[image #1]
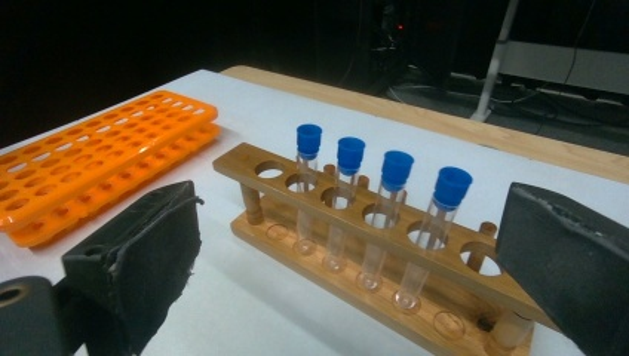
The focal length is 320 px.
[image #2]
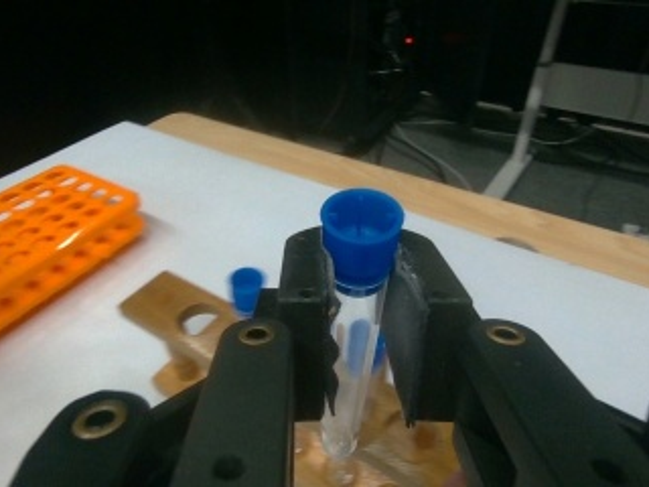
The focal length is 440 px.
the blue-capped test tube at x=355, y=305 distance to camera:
8.9 centimetres.
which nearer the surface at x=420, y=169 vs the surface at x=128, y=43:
The surface at x=128, y=43.
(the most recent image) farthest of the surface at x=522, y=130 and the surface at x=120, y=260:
The surface at x=522, y=130.
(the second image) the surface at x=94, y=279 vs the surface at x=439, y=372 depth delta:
30.0 centimetres.
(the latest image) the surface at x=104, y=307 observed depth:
35.2 centimetres.
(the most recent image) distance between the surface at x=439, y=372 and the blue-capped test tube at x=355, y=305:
2.0 centimetres.
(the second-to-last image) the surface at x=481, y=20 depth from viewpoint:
182.6 centimetres.
